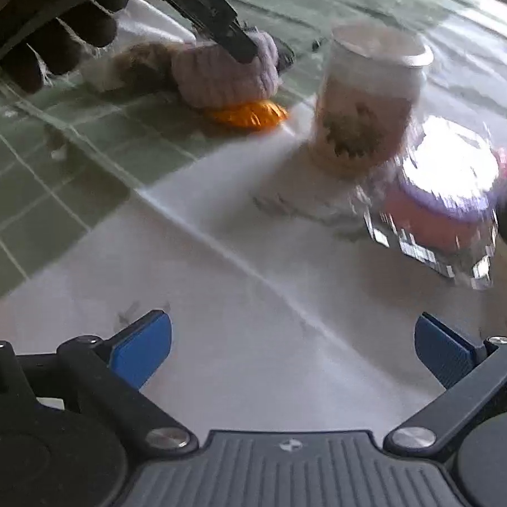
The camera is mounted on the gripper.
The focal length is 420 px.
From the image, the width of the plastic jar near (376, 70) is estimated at 6.6 centimeters.
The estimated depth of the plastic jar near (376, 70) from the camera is 24.9 centimeters.
